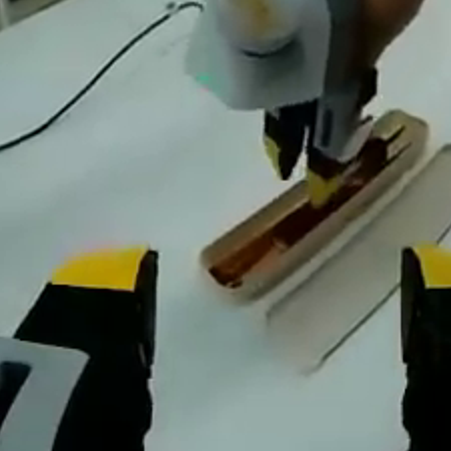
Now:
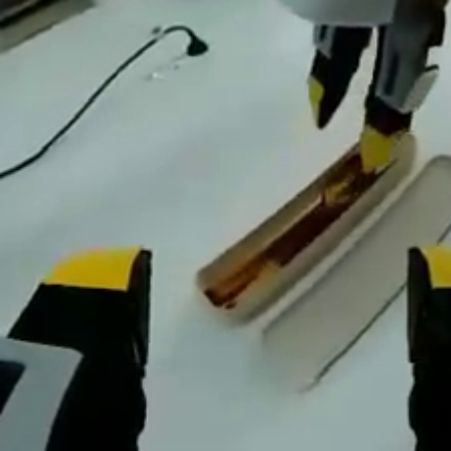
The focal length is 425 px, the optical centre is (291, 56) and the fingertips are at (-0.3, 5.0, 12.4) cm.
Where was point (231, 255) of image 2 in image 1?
[233, 237]
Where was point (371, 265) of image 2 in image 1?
[378, 251]
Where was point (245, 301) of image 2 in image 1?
[251, 280]
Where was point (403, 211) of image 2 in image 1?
[413, 197]
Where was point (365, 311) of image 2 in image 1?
[370, 297]
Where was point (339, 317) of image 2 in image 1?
[344, 301]
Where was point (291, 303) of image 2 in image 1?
[296, 285]
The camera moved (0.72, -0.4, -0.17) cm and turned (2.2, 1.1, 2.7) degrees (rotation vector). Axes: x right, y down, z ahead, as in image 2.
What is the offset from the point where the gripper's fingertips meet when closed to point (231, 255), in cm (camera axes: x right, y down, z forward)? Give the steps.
In image 1: (233, 237)
Lens distortion: too large to triangulate
Estimated depth ≈ 31.7 cm
Right of the camera ≈ -4.9 cm
Down from the camera ≈ 16.2 cm
Offset = (right, down, depth) - fingertips = (-4.9, 16.2, 31.7) - (-0.3, 5.0, 12.4) = (-4.6, 11.2, 19.3) cm
Is that point where the fingertips would close? no
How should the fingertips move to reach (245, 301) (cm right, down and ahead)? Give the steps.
In image 1: (251, 280)
Lens distortion: too large to triangulate
Estimated depth ≈ 28.7 cm
Right of the camera ≈ -3.6 cm
Down from the camera ≈ 18.9 cm
Offset = (right, down, depth) - fingertips = (-3.6, 18.9, 28.7) - (-0.3, 5.0, 12.4) = (-3.3, 13.9, 16.3) cm
Is that point where the fingertips would close? no
